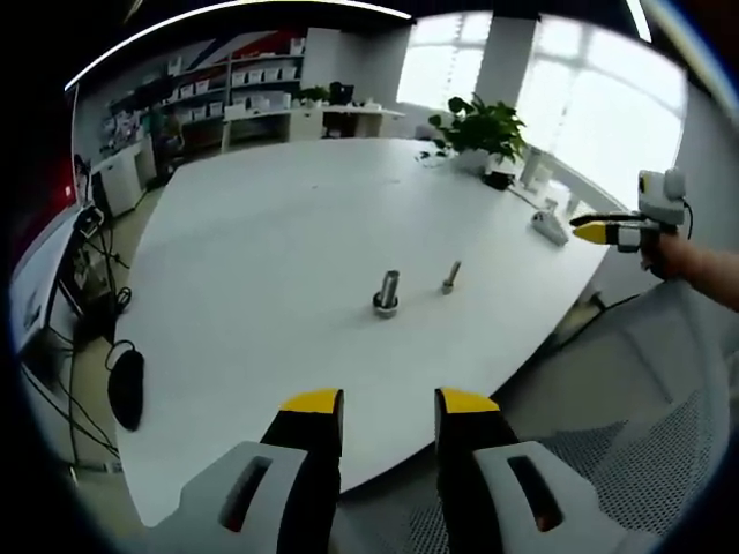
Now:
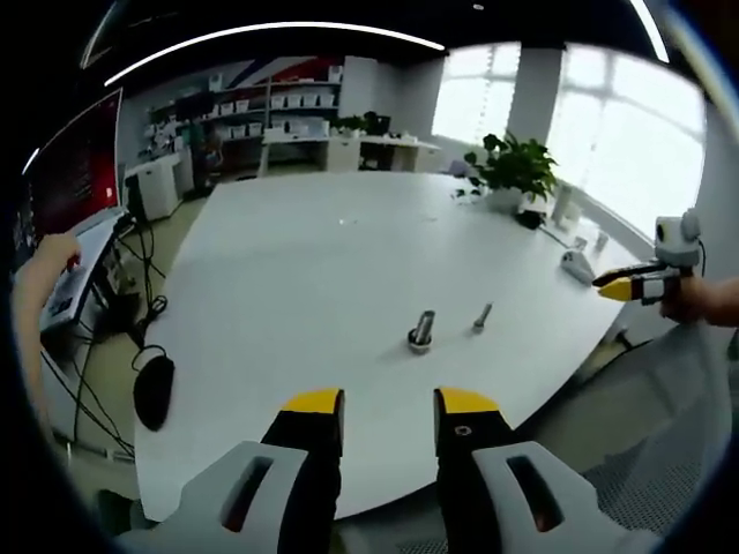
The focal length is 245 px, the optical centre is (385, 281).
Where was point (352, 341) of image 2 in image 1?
[317, 309]
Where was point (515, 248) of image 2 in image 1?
[483, 209]
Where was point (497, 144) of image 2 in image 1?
[462, 107]
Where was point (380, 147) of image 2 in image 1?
[343, 116]
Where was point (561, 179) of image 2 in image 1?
[530, 144]
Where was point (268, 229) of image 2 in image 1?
[228, 204]
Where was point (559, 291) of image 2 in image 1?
[530, 250]
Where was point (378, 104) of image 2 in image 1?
[341, 74]
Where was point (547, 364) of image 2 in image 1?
[522, 323]
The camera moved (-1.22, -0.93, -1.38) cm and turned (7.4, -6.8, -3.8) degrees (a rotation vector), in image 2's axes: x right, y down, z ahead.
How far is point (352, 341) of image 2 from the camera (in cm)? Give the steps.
Same point in image 1: (317, 309)
Lens distortion: small
Without the rotation = (317, 309) rotated by (-7.4, 6.8, 3.8) degrees = (344, 337)
Parallax in x = 344 − 352 = -8 px, too small to triangulate
Depth ≈ 34.5 cm
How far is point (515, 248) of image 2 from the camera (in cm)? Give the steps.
Same point in image 1: (483, 209)
Lens distortion: too large to triangulate
Depth ≈ 67.6 cm
